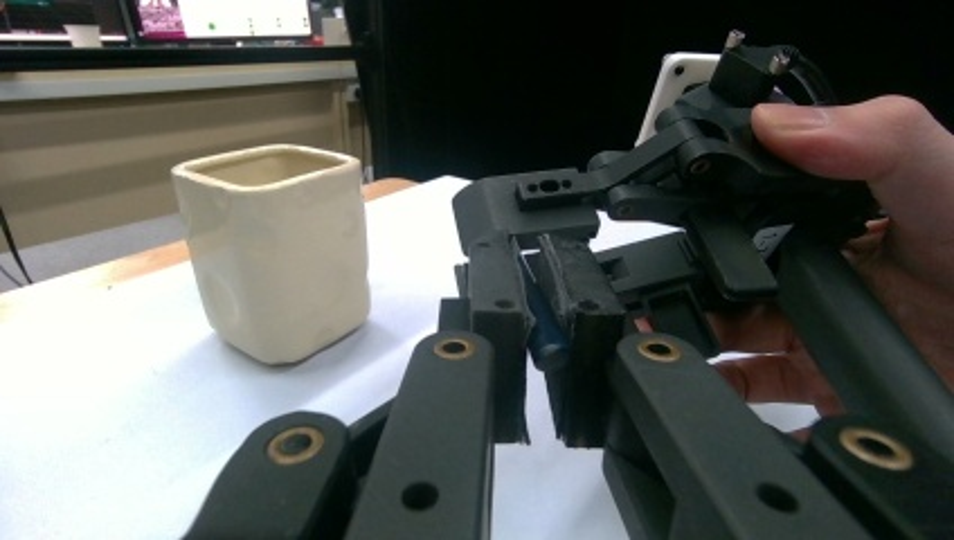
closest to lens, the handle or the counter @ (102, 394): the handle
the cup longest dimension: 13.6 cm
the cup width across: 9.5 cm
